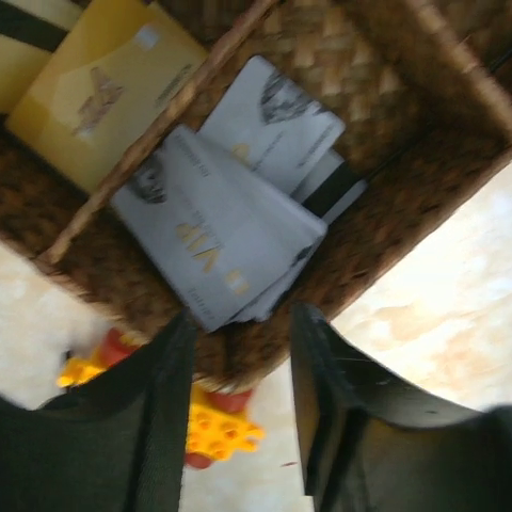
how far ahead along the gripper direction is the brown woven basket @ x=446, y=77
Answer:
2.9 inches
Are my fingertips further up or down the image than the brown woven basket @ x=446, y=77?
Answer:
down
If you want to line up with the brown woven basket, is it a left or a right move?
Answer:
right
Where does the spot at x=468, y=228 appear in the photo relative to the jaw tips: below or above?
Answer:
above
